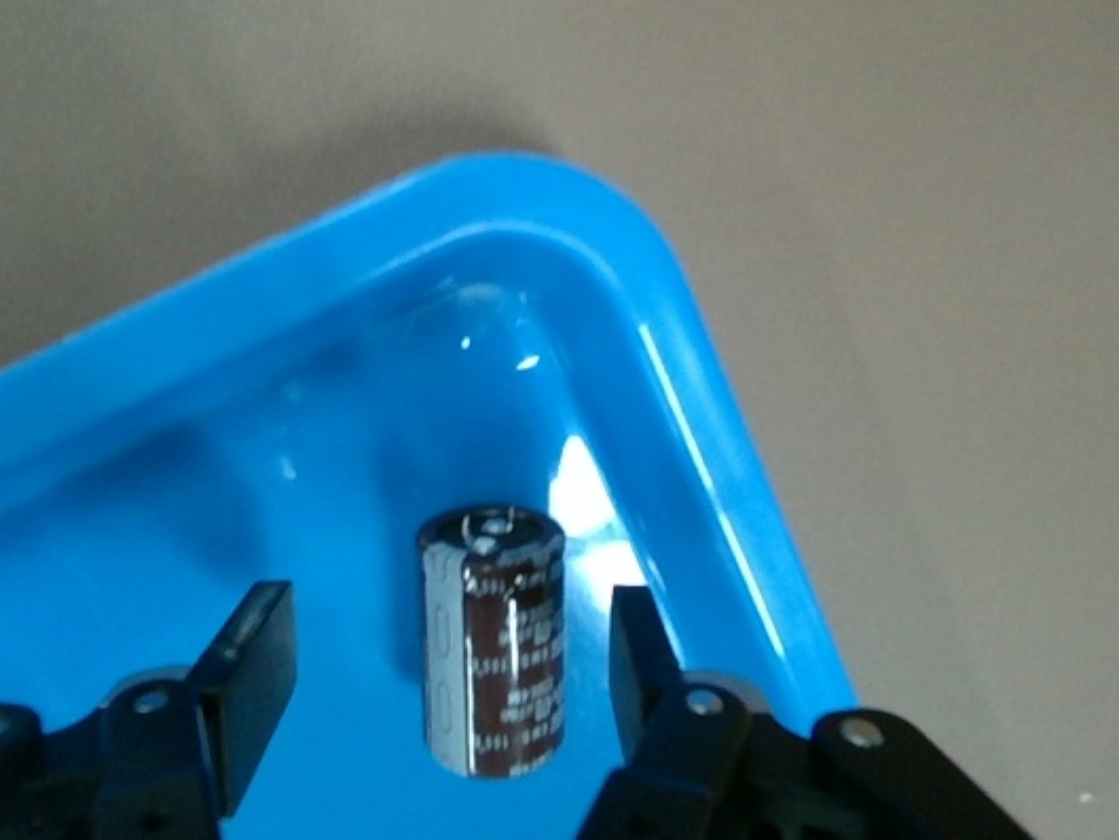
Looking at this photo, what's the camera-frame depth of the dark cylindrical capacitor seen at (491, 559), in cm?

15.2

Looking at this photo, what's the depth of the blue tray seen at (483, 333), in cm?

17.0

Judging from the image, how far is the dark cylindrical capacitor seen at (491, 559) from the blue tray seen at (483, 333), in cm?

4.6

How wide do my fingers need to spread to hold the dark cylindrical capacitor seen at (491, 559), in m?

0.027

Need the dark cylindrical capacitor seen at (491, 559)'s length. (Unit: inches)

2.0

